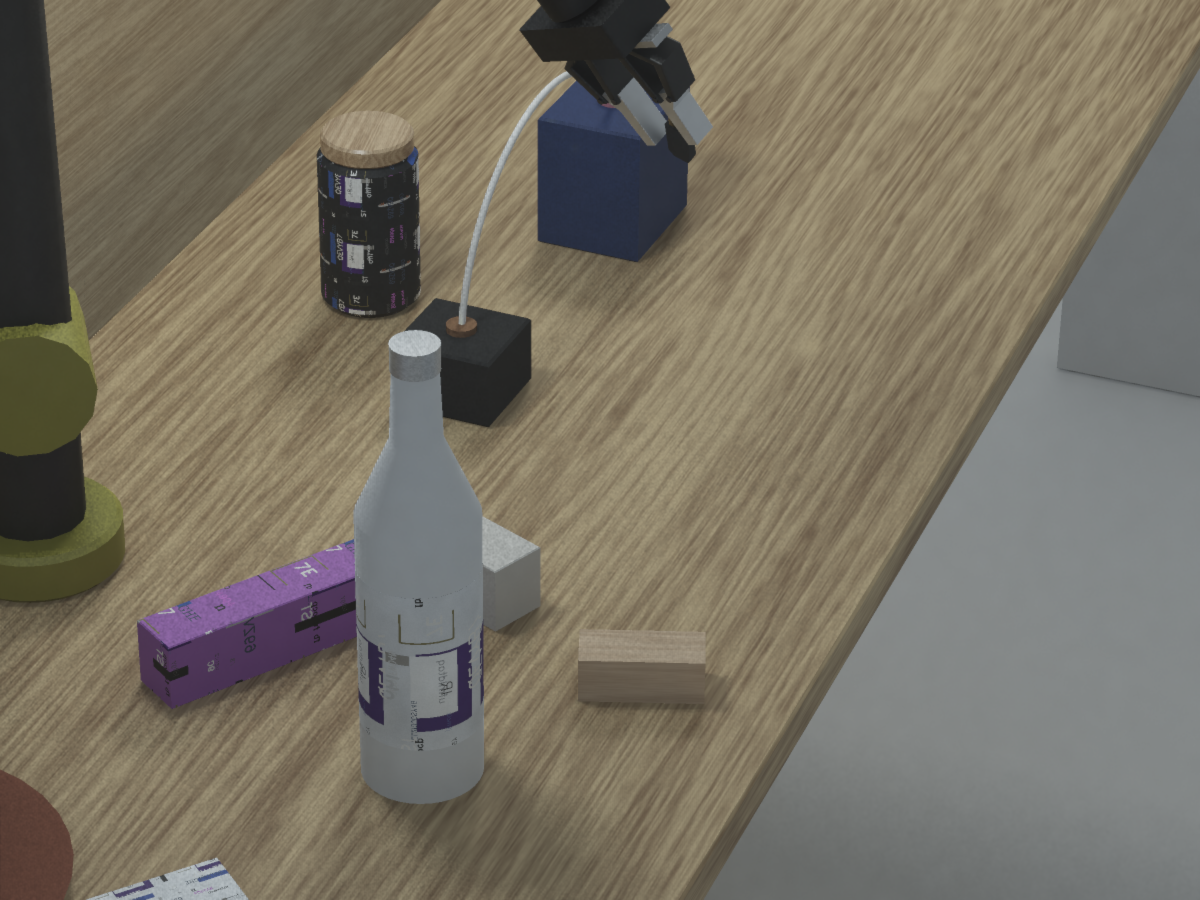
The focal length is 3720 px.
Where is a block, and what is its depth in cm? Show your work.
Pixel: (641, 666)
Edges: (578, 665), (704, 668)
Size in pixels = sqrt((704 - 578)^2 + (668 - 665)^2) = 126 px
Actual size ≈ 7.9 cm
Depth = focal length * actual size / size in pixels = 3720 * 7.9 / 126 = 233.2 cm
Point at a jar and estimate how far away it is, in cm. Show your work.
Pixel: (369, 214)
Edges: (366, 111), (370, 317)
Size in pixels = sqrt((370 - 366)^2 + (317 - 111)^2) = 206 px
Actual size ≈ 15.2 cm
Depth = focal length * actual size / size in pixels = 3720 * 15.2 / 206 = 274.5 cm
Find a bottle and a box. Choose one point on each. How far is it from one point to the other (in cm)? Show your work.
Bottle: pixel (419, 597), depth ≈ 217.8 cm
Box: pixel (249, 627), depth ≈ 234.6 cm
Gap across the image ≈ 11.8 cm
Depth gap = 234.6 - 217.8 = 16.8 cm
Distance = sqrt(gap across the image^2 + depth gap^2) = sqrt(11.8^2 + 16.8^2) = 20.5 cm
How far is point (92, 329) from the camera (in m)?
2.95
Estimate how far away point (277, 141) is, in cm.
321.1
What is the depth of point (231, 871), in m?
2.20
